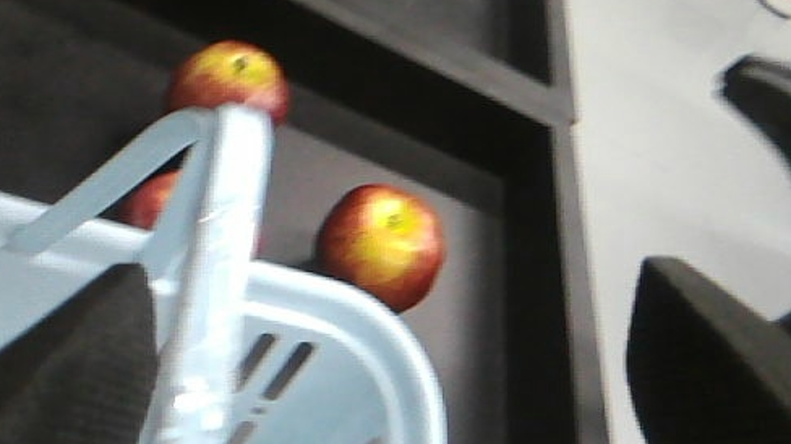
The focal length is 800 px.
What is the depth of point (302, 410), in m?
0.337
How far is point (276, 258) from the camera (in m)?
0.512
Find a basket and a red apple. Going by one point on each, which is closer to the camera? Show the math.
Basket: at (307, 431), depth ≈ 33.9 cm
Red apple: at (378, 240), depth ≈ 46.2 cm
Depths: 33.9 < 46.2
Closer: basket
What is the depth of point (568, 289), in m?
0.523
